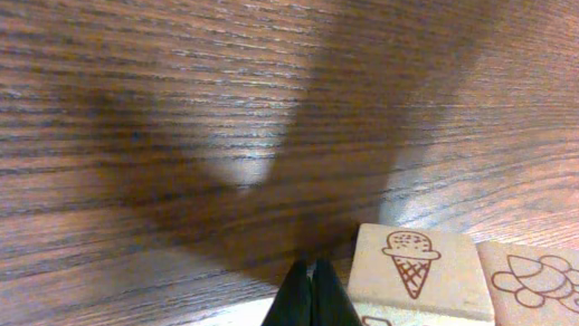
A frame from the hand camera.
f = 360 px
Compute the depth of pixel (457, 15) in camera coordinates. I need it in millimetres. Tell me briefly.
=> 96 mm.
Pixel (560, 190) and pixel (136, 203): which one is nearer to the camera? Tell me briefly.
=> Pixel (136, 203) is the nearer one.
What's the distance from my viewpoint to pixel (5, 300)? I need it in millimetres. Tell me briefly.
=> It's 68 mm away.
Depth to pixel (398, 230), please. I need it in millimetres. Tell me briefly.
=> Depth: 102 mm.
